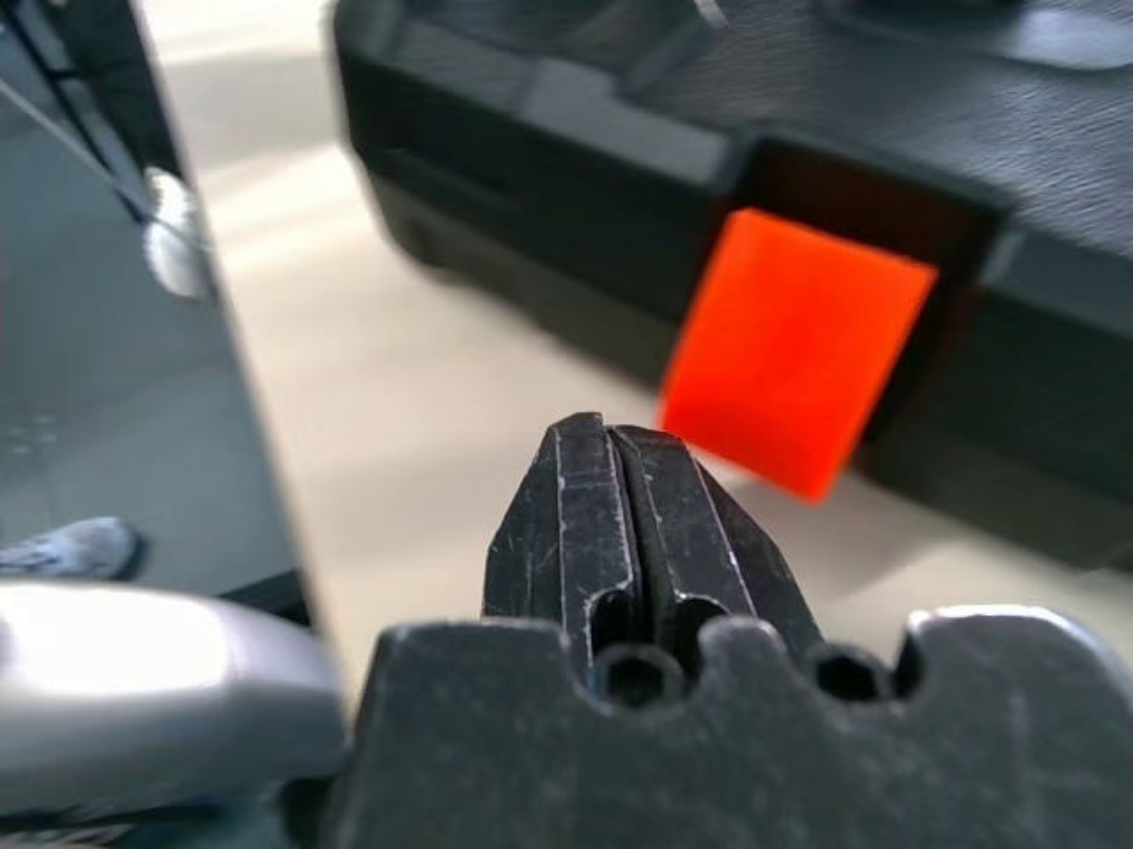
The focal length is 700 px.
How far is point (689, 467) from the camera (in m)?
0.084
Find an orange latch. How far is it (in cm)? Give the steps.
Pixel: (797, 347)
Edges: (732, 462), (837, 237)
Apparent size = sqrt((837 - 732)**2 + (462 - 237)**2) = 248 px
True size ~ 3.8 cm
Distance = focal length * true size / apparent size = 700 * 3.8 / 248 = 10.7 cm
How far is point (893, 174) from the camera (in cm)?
10.2
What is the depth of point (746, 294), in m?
0.107
